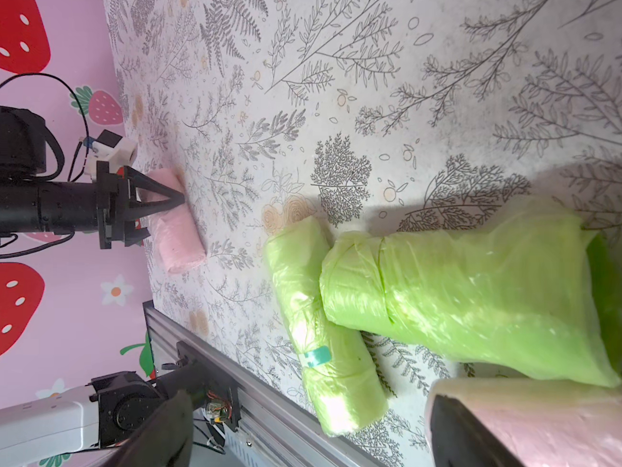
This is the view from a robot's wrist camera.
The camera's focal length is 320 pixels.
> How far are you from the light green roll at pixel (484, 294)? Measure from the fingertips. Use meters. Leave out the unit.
0.081
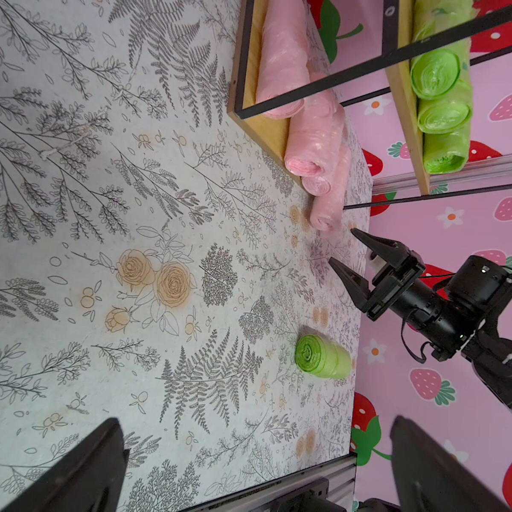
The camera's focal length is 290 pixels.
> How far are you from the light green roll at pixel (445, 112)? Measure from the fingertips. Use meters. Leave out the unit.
0.352
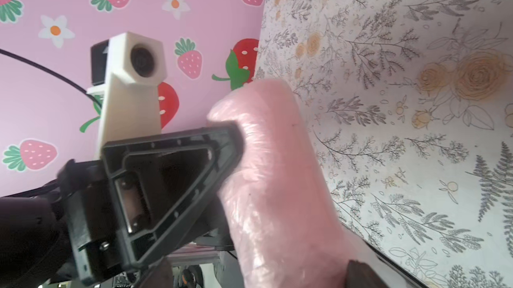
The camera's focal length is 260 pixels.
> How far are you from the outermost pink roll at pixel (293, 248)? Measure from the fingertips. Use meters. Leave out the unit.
0.018
